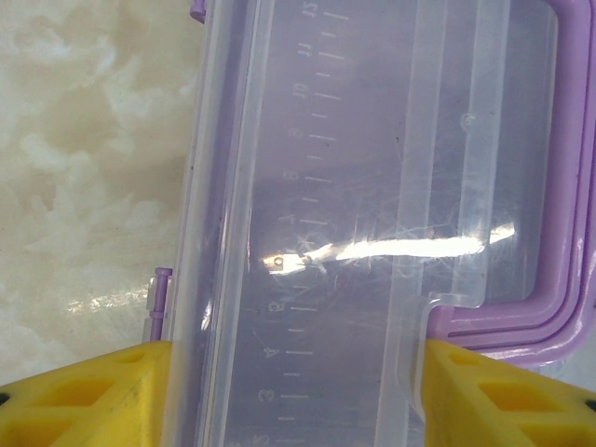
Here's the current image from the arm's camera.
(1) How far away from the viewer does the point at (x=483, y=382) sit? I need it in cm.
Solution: 7.1
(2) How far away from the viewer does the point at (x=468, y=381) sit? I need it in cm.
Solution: 7.0
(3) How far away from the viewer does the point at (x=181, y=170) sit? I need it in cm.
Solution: 20.3
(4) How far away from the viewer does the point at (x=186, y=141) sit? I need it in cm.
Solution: 20.4
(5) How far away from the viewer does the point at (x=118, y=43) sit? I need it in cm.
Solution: 19.9
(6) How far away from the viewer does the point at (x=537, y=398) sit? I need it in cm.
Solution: 6.7
